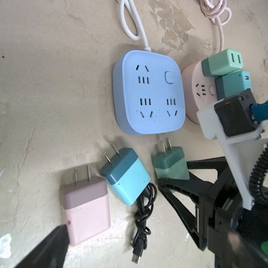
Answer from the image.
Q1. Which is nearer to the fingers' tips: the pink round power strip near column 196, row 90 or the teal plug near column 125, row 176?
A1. The teal plug

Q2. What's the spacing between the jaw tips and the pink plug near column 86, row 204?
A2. Around 0.094 metres

